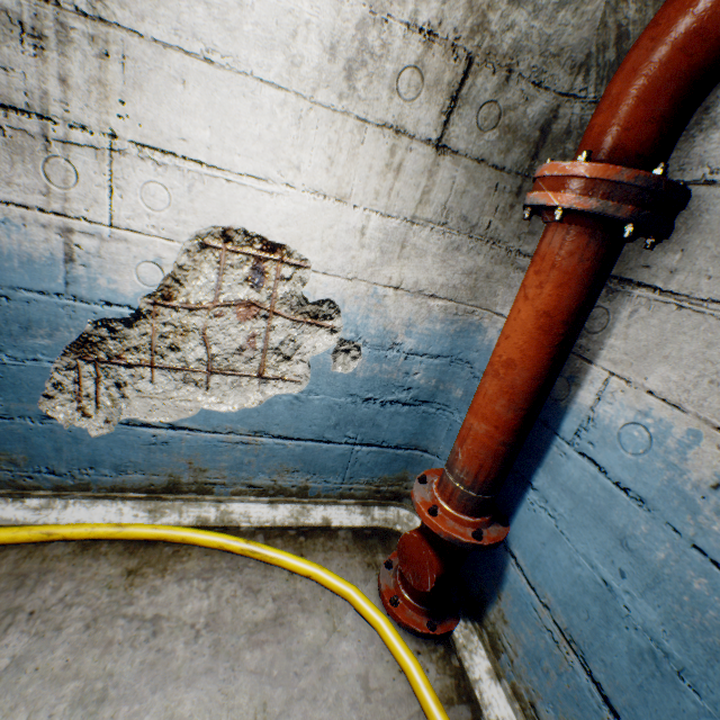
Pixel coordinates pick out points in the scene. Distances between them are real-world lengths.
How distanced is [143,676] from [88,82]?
2.28 metres

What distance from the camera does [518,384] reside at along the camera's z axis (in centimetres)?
144

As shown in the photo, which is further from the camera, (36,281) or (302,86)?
(36,281)

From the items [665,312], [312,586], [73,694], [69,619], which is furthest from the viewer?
[312,586]

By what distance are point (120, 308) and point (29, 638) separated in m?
1.41

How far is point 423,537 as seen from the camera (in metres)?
1.81

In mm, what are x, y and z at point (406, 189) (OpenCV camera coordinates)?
(218, -796, 1682)

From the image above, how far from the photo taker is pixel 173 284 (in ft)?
5.35

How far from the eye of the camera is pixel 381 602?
200 centimetres

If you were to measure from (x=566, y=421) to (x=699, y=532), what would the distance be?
0.55 m

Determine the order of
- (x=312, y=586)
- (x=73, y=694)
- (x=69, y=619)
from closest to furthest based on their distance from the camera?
(x=73, y=694) → (x=69, y=619) → (x=312, y=586)

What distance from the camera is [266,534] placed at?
2.20 meters

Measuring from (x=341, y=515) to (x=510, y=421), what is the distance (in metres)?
1.40

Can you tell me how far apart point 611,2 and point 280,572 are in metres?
2.89

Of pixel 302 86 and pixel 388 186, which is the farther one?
pixel 388 186

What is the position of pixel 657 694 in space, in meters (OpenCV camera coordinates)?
(0.90, 1.02, 1.09)

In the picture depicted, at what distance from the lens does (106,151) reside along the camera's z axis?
1.38m

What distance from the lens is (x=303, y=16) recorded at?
1299mm

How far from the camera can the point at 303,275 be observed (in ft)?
5.71

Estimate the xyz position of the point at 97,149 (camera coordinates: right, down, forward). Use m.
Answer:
(-1.00, -0.81, 1.38)

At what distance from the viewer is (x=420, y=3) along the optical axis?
131 cm

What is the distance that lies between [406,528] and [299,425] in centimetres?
108

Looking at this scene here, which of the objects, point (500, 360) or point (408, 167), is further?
point (408, 167)
